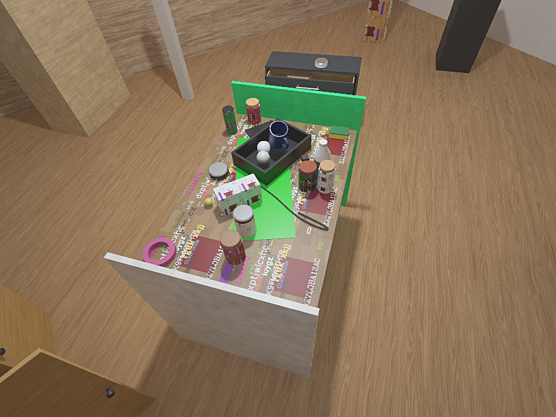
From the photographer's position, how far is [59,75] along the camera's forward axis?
2.30 metres

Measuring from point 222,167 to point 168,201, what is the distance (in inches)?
38.46

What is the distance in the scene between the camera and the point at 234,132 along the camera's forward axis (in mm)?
1536

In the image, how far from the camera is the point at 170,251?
1130 millimetres

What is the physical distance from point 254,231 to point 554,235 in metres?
1.86

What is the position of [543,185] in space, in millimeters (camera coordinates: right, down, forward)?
(1760, -154, 2113)

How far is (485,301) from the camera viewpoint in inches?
65.18

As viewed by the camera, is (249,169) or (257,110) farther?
(257,110)

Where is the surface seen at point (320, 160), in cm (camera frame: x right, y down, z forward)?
(16.5, -18.4, 123.2)

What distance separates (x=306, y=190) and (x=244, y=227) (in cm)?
31.3

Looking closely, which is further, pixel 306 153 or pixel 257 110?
pixel 257 110

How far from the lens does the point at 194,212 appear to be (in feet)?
4.14

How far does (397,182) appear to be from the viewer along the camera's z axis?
2.19 m

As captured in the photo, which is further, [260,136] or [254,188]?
[260,136]

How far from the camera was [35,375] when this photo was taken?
2.733 ft

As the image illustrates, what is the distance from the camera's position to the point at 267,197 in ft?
4.24

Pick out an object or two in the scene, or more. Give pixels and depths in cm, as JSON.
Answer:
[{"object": "can", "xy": [218, 171], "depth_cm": 134.9}, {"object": "jar", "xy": [253, 110], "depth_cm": 152.2}, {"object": "mug", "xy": [278, 131], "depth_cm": 142.3}]

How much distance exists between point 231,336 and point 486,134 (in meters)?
2.39
